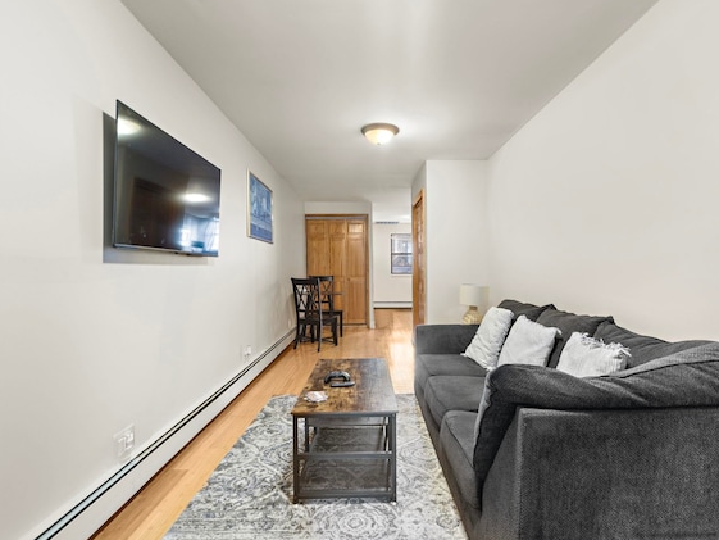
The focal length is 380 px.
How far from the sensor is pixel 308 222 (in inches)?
290

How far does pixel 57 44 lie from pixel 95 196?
58 cm

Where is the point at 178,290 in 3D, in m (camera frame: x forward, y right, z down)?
(2.43, -1.13, 0.13)

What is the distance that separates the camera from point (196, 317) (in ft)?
8.80

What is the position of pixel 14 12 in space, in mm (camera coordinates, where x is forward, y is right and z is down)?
(1333, -1158, -868)

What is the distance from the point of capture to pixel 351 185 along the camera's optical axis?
5.86 m

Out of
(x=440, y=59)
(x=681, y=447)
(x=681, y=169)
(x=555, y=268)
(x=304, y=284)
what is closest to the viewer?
(x=681, y=447)

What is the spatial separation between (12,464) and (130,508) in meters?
0.75

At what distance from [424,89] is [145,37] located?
1718 millimetres

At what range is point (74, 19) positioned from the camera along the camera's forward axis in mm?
1594

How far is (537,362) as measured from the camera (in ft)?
6.80

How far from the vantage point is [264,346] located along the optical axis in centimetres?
435

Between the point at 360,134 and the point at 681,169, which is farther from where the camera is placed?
the point at 360,134

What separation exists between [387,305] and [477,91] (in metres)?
7.91

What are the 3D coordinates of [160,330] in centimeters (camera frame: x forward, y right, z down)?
(222, -113, 34)

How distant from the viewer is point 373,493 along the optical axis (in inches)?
73.0

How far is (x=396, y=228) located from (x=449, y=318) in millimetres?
6019

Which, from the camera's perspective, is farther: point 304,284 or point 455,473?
point 304,284

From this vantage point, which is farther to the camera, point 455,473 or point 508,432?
point 455,473

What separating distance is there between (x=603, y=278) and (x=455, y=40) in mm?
1632

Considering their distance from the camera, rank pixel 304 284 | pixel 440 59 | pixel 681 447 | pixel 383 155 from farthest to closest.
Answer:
pixel 304 284 → pixel 383 155 → pixel 440 59 → pixel 681 447

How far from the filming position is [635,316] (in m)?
1.96

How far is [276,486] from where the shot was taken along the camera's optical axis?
6.53 ft
